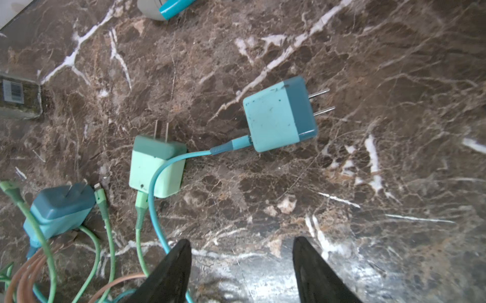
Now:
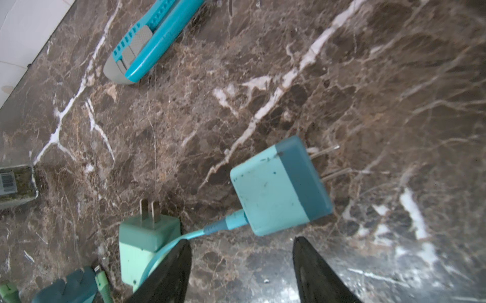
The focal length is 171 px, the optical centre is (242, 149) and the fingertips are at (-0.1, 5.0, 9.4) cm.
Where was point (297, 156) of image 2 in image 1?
[298, 89]
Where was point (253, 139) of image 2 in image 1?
[262, 85]
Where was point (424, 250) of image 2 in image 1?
[374, 180]
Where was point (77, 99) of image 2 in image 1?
[100, 27]
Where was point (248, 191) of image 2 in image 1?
[256, 114]
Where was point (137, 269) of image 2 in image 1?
[146, 174]
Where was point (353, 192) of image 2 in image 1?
[332, 135]
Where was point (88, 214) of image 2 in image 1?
[95, 136]
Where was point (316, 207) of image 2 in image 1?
[306, 129]
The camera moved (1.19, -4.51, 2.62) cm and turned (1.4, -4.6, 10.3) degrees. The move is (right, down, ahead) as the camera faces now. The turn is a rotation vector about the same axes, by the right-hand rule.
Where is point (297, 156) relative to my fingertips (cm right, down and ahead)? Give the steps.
In image 1: (298, 89)
Lens distortion: small
With the camera's turn undone = (298, 89) rotated by (-1.4, 4.6, -10.3) degrees = (301, 82)
Parallax in y = 82 − 156 = -74 px
Pixels from centre = 82 − 149 = -67 px
Depth = (focal length × move down − pixels from centre × move ahead) ÷ parallax = (171 × (-4.51) − (-67) × 2.62) ÷ (-74) = (-771.21 − (-175.54)) ÷ (-74) = -595.67 ÷ (-74) = 8.0 cm
Right of the camera = (x − centre x) × depth ÷ focal length = (297 − 242) × 8.0 ÷ 171 = 2.6 cm
Down from the camera = (y − centre y) × depth ÷ focal length = (156 − 149) × 8.0 ÷ 171 = 0.3 cm
From the fingertips = (right, down, depth) − fingertips = (2.6, 0.3, 8.0) − (-0.1, 5.0, 9.4) = (2.7, -4.7, -1.4) cm
Between the fingers? no
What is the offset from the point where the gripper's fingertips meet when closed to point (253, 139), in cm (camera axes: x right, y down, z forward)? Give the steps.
In image 1: (262, 85)
Lens distortion: small
With the camera's turn undone = (262, 85) rotated by (-1.4, 4.6, -10.3) degrees = (264, 85)
Parallax in y = 85 − 139 = -54 px
Pixels from centre = 85 − 149 = -64 px
Depth = (focal length × move down − pixels from centre × move ahead) ÷ parallax = (171 × (-4.51) − (-64) × 2.62) ÷ (-54) = (-771.21 − (-167.68)) ÷ (-54) = -603.53 ÷ (-54) = 11.2 cm
Right of the camera = (x − centre x) × depth ÷ focal length = (253 − 242) × 11.2 ÷ 171 = 0.7 cm
Down from the camera = (y − centre y) × depth ÷ focal length = (139 − 149) × 11.2 ÷ 171 = -0.7 cm
From the fingertips = (right, down, depth) − fingertips = (0.7, -0.7, 11.2) − (-0.1, 5.0, 9.4) = (0.8, -5.7, 1.8) cm
Between the fingers? no
